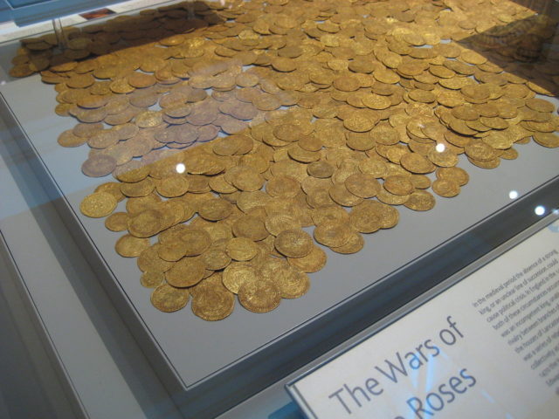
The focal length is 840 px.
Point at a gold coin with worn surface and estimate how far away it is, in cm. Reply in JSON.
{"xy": [259, 295], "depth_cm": 67.7}
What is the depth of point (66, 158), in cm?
80.5
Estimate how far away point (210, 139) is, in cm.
83.2
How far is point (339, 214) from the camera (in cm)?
74.5
